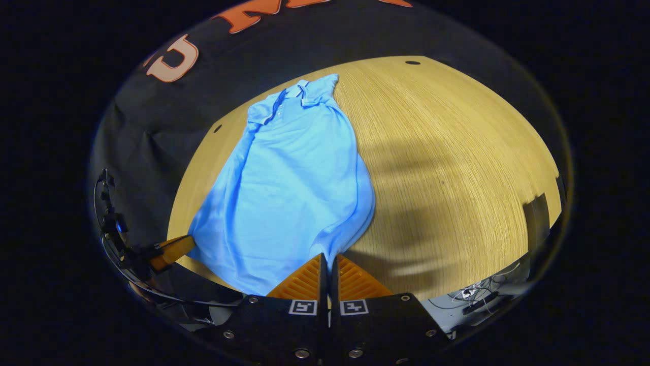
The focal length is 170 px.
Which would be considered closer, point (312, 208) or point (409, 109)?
point (312, 208)

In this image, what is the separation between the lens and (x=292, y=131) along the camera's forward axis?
29.0 cm

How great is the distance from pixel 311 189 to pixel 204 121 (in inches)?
30.97

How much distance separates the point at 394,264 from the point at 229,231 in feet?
0.785

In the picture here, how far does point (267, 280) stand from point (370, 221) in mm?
153

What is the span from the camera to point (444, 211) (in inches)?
5.31

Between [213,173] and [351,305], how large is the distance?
43.9 cm

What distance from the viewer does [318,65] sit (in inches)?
17.51

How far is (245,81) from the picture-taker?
18.05 inches

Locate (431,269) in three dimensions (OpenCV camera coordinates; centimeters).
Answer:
(10.2, 9.0, 11.3)

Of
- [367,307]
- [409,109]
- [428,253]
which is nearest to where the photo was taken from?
[367,307]

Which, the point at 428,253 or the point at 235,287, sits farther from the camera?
the point at 235,287

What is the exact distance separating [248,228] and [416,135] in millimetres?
284

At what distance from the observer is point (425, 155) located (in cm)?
17.2

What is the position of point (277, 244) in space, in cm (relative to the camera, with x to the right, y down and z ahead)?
(-6.2, 8.2, 18.8)

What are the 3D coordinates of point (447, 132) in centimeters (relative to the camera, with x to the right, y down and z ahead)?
(17.4, -8.9, 17.1)

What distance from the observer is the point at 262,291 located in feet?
0.508

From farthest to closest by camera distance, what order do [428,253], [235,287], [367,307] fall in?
[235,287] → [428,253] → [367,307]

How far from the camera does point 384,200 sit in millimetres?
167

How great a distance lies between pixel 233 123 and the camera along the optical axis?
1.565 ft

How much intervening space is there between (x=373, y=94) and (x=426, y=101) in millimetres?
109

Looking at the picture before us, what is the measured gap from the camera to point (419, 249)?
0.421 feet

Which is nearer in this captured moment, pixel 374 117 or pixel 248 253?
pixel 248 253
